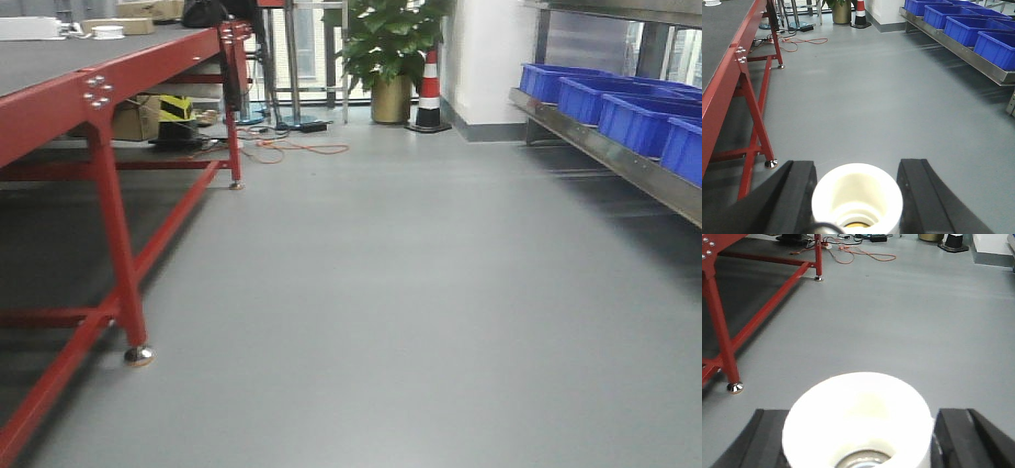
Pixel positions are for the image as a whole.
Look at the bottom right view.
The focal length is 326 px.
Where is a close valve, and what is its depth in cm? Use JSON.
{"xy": [857, 439], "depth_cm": 11.8}
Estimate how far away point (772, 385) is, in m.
1.68
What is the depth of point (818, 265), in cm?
258.3
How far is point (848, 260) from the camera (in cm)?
300.4
